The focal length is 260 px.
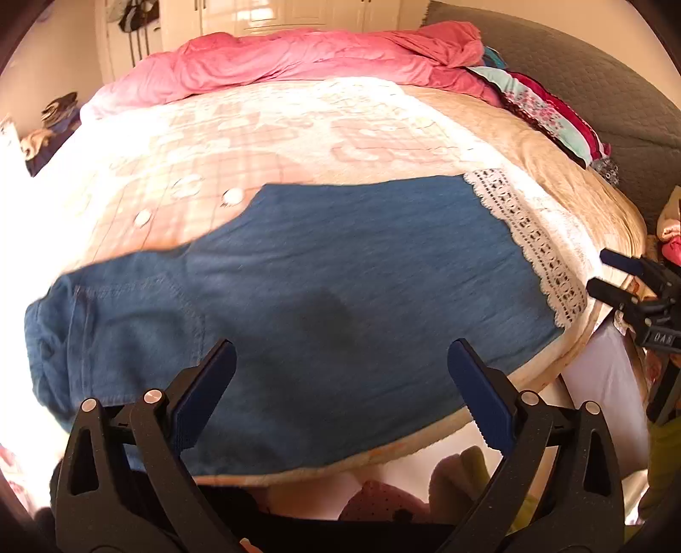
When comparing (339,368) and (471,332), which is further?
(471,332)

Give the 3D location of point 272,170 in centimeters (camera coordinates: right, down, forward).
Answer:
(-8.1, -12.1, 29.1)

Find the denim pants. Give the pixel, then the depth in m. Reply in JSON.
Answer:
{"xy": [323, 297], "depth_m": 0.178}

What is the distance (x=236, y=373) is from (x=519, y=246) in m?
0.275

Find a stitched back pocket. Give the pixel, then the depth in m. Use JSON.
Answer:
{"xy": [140, 336], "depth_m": 0.136}

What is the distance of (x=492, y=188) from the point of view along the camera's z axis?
0.849ft

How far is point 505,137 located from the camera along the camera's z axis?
0.491 metres

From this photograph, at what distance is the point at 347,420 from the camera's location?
13.5 cm

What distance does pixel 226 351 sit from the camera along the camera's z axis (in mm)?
92

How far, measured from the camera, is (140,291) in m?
0.159

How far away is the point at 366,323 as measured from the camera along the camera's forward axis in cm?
17.1

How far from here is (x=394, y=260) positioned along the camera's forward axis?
203mm

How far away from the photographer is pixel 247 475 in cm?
11.0

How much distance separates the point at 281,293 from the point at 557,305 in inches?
9.98

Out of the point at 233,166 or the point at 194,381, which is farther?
the point at 233,166

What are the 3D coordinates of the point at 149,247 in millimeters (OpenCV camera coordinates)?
(-184, -22, 204)

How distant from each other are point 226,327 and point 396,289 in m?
0.121

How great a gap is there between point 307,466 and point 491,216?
0.279 metres

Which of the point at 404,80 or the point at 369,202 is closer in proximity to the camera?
the point at 369,202
